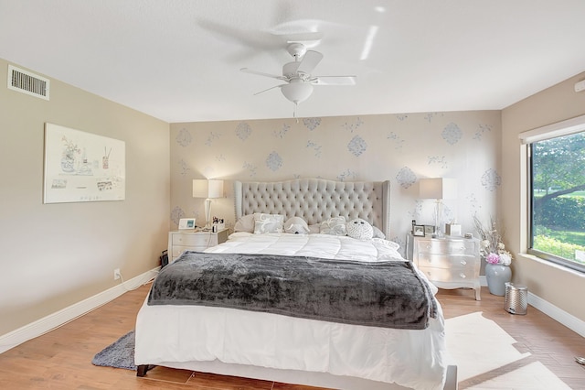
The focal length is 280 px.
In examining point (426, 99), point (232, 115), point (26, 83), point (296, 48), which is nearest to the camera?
point (296, 48)

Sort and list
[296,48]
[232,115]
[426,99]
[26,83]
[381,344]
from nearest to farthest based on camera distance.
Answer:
[381,344]
[296,48]
[26,83]
[426,99]
[232,115]

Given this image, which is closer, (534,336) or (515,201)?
(534,336)

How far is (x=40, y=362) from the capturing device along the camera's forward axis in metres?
2.22

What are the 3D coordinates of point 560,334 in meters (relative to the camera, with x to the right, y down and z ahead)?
(2.59, 1.34, 2.66)

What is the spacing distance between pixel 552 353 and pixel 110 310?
439cm

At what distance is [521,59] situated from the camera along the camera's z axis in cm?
242

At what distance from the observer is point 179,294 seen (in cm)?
197

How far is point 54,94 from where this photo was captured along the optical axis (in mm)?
2836

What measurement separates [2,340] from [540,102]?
5.93 metres

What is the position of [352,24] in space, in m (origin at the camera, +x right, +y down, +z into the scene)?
(0.42, -1.18, 1.91)

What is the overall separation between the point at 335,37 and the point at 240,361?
2417mm

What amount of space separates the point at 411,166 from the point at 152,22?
12.0 feet

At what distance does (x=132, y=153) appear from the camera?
391cm

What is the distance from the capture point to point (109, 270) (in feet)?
11.6

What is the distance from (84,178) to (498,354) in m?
4.50

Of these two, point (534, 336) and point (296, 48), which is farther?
point (534, 336)

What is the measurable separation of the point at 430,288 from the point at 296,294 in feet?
3.14

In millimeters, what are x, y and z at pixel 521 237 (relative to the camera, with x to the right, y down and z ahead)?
(2968, 551, 3574)

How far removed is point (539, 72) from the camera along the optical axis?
2.71 metres

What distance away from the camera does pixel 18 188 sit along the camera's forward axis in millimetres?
2539

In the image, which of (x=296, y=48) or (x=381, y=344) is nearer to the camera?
(x=381, y=344)

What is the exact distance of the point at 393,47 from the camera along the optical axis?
2.22 m
